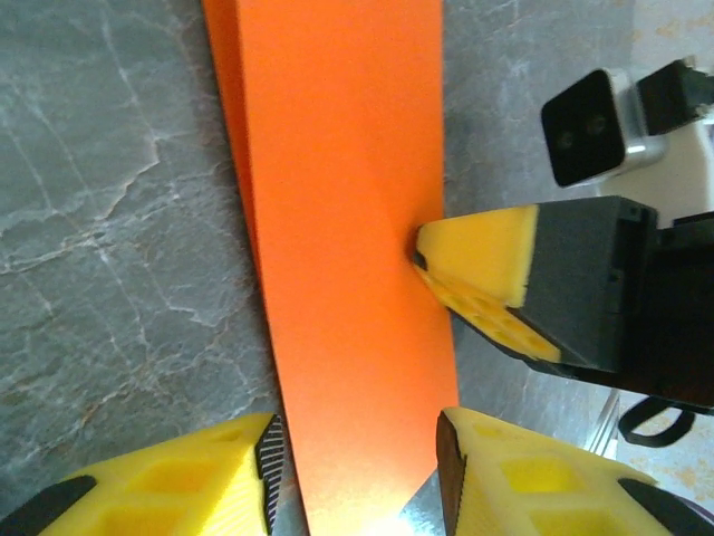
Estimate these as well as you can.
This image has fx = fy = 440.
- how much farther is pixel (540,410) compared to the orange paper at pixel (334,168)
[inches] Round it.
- 8 inches
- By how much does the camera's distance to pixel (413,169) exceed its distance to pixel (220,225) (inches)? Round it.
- 2 inches
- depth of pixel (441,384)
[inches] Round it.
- 7 inches
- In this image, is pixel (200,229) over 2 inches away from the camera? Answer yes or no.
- yes
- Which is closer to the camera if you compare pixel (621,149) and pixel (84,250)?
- pixel (84,250)
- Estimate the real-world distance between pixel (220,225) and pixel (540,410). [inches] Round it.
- 12 inches
